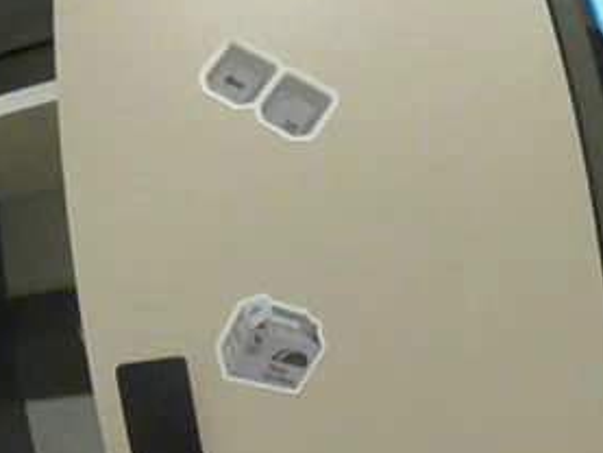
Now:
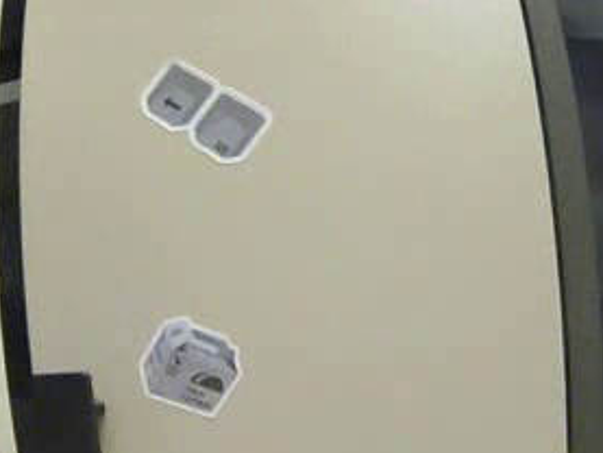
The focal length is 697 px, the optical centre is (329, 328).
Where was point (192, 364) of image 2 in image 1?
[274, 342]
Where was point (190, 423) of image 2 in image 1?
[273, 401]
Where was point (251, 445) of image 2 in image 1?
[336, 419]
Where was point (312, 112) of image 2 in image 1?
[372, 91]
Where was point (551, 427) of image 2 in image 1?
[602, 390]
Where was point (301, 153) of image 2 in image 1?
[366, 130]
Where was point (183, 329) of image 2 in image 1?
[263, 307]
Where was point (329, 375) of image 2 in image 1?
[406, 340]
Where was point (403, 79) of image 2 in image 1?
[452, 68]
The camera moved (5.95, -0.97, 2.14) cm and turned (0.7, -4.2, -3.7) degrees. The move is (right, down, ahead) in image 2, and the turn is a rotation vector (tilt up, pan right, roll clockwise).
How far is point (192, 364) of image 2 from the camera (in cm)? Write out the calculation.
Match in image 1: (274, 342)
Lens distortion: too large to triangulate
Depth by eye ≈ 31.0 cm
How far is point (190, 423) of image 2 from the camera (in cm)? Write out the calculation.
Match in image 1: (273, 401)
Lens distortion: too large to triangulate
Depth by eye ≈ 31.1 cm
